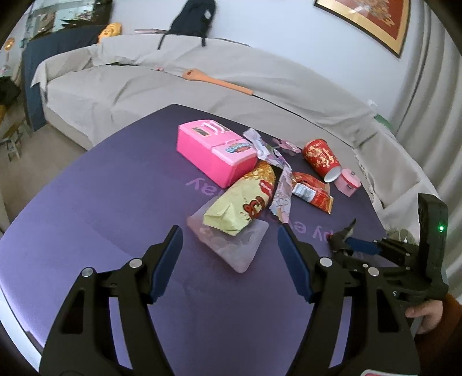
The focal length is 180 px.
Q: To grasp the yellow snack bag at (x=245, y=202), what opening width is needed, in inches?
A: Probably around 1.7 inches.
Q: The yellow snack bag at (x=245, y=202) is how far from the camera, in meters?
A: Somewhere near 0.183 meters.
